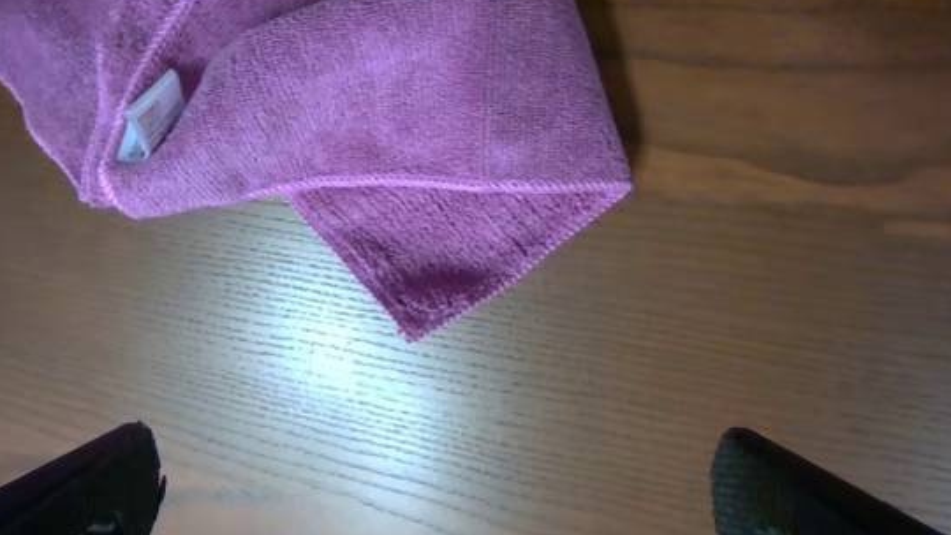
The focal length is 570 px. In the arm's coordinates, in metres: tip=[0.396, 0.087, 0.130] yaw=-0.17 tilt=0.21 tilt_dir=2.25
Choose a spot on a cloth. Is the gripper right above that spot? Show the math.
Cloth: at (384, 67)
Going straight down, the gripper lands at: (484, 253)
Offset right in the picture ≈ -0.031 m
Offset up in the picture ≈ 0.068 m
Picture right, in the arm's axes = (cos(yaw), sin(yaw)) = (cos(-0.17), sin(-0.17)) = (0.986, -0.169)
Picture up, in the arm's axes = (-sin(yaw), cos(yaw)) = (0.169, 0.986)
Move = offset right * picture right + offset up * picture up = -0.031 * (0.986, -0.169) + 0.068 * (0.169, 0.986) = (-0.019, 0.072) m
Target = tip + move = (0.396, 0.087) + (-0.019, 0.072) = (0.377, 0.159) m
Length of the move = sqrt((-0.019)^2 + 0.072^2) = 0.074 m
Lined up (within 0.02 m)? 0.074 >= 0.02, so no
